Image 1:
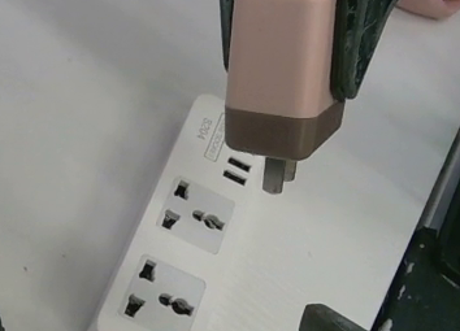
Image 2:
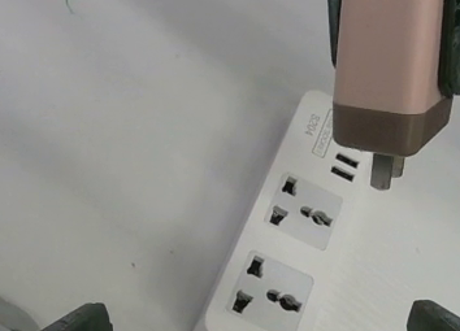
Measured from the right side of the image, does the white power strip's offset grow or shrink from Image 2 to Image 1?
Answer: Grow.
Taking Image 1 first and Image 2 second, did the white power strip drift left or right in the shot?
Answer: Right.
